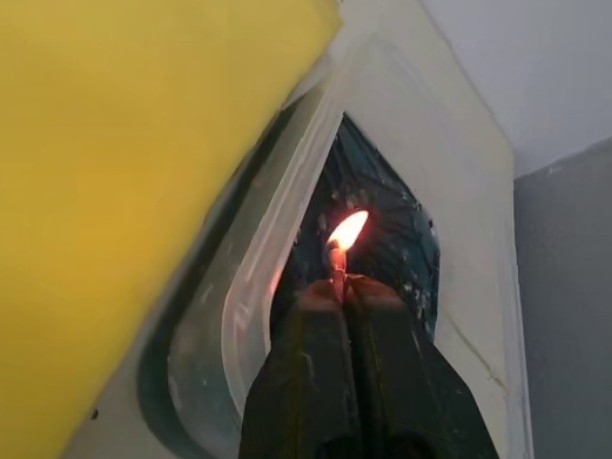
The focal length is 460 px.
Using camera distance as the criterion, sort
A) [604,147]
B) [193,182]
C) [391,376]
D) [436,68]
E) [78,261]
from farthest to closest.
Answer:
[604,147], [436,68], [193,182], [78,261], [391,376]

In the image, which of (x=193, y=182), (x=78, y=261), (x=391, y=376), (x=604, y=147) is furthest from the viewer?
(x=604, y=147)

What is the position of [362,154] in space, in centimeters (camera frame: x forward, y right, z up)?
(24.7, 3.0, 4.0)

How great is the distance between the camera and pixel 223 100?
176mm

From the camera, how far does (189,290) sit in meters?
0.140

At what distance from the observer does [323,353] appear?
68mm

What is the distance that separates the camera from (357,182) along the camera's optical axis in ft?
0.764

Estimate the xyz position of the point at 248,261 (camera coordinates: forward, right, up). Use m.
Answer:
(0.112, -0.014, -0.008)

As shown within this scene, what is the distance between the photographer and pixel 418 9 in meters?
0.511

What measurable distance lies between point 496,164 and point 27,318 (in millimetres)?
529

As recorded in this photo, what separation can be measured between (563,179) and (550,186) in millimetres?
17

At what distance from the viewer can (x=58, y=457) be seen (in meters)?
0.096

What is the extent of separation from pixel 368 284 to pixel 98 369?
0.217 ft

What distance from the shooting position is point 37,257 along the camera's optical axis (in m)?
0.104

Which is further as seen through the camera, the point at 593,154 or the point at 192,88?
the point at 593,154

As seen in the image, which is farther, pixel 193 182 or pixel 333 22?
pixel 333 22

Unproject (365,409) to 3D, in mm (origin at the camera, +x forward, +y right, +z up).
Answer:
(62, 8, -25)

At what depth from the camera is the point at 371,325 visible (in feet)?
0.244

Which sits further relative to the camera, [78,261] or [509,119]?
[509,119]

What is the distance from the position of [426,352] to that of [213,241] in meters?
0.097

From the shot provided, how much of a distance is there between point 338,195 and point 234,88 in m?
0.068

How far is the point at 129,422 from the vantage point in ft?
0.395

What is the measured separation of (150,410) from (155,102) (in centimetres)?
9.4
